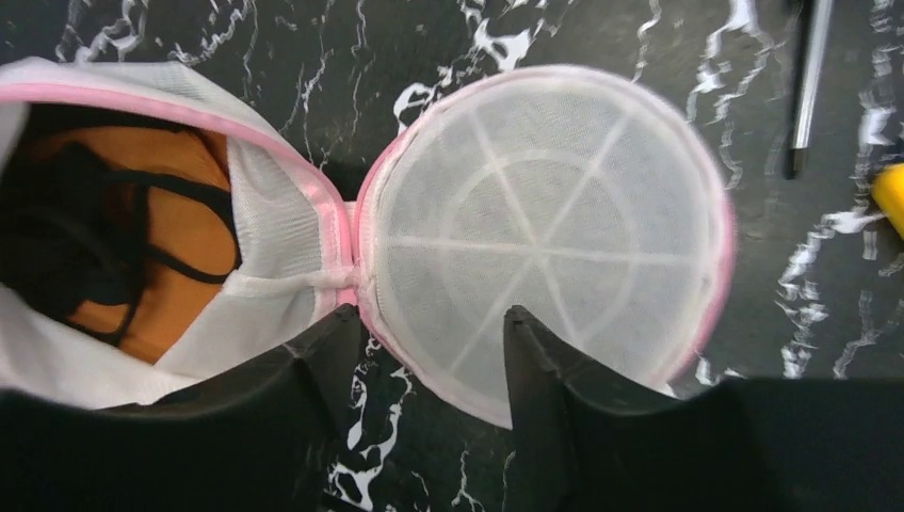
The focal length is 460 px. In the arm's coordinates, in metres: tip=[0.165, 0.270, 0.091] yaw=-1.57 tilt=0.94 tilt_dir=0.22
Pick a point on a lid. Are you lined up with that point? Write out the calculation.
Lid: at (544, 205)
Going straight down, the gripper lands at: (476, 303)
Error right in the image ≈ 0.032 m
Error up in the image ≈ 0.045 m
Image right, in the arm's axes = (cos(yaw), sin(yaw)) = (cos(-1.57), sin(-1.57)) = (0.001, -1.000)
Image up, in the arm's axes = (-sin(yaw), cos(yaw)) = (1.000, 0.001)
Move = error right × image right + error up × image up = 0.032 × (0.001, -1.000) + 0.045 × (1.000, 0.001) = (0.045, -0.032) m
Goal = tip + move = (0.165, 0.270) + (0.045, -0.032) = (0.210, 0.238) m
Distance to move = √(0.045² + (-0.032)²) = 0.055 m
Lined up (within 0.02 m)? 0.055 ≥ 0.02, so no
